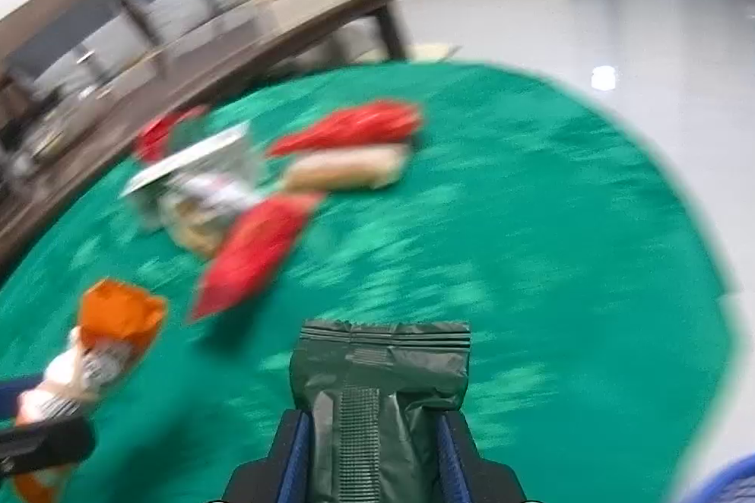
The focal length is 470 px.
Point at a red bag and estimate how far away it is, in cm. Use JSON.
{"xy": [252, 258], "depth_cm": 25.8}
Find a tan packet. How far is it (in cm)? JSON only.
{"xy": [351, 167], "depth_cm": 30.6}
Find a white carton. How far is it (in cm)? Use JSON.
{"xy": [191, 159], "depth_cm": 34.7}
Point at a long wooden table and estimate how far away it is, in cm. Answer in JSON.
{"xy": [222, 53], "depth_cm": 71.6}
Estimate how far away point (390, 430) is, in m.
0.114
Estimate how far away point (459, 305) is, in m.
0.222
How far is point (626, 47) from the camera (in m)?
1.362
